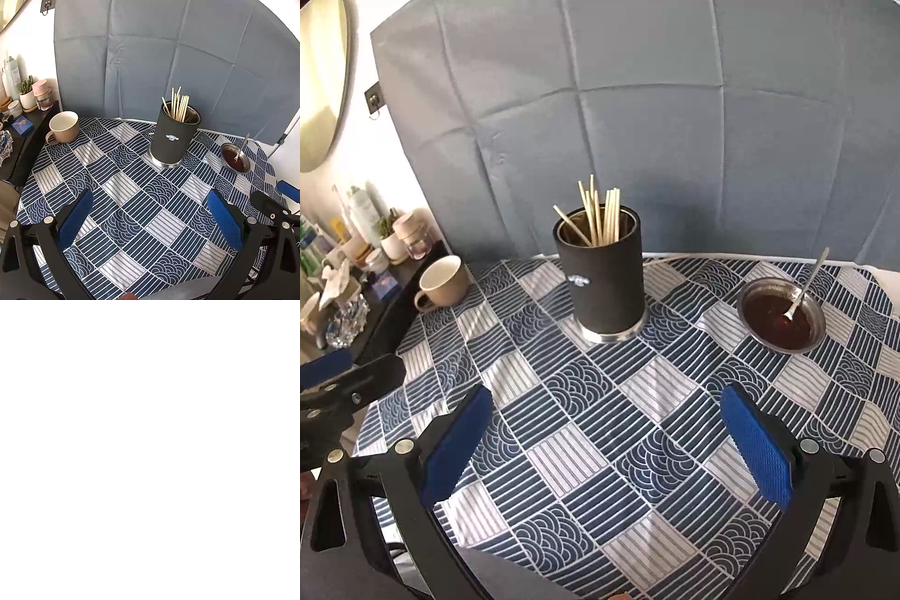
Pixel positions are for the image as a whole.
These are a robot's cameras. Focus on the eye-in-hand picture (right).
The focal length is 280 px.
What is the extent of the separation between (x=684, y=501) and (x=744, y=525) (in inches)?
3.11

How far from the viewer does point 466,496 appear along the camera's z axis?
0.267m

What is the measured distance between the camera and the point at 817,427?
25.7 centimetres

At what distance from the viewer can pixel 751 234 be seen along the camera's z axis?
453 mm

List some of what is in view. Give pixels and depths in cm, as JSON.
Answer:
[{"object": "metal spoon", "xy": [804, 289], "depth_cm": 36.4}, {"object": "beige mug", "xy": [445, 282], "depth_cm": 46.9}, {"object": "black cylindrical holder", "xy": [604, 286], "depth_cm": 34.4}]

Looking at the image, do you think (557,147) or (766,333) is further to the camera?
(557,147)

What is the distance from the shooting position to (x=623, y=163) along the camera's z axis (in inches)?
15.97

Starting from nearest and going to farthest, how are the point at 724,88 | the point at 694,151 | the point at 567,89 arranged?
1. the point at 724,88
2. the point at 567,89
3. the point at 694,151

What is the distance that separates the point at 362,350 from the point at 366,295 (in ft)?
0.598

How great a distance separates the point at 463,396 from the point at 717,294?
435 mm

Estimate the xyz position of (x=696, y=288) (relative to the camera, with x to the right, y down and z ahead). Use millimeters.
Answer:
(161, -19, 459)

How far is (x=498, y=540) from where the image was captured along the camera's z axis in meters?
0.226

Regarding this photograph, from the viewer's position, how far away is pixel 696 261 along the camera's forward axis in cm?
50.6

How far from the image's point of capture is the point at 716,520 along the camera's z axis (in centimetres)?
21.8

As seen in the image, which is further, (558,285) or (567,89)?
(558,285)

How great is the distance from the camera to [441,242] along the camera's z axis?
0.591 m

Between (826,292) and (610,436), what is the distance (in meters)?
0.455

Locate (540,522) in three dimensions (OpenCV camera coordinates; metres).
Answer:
(-0.069, 0.250, 0.244)
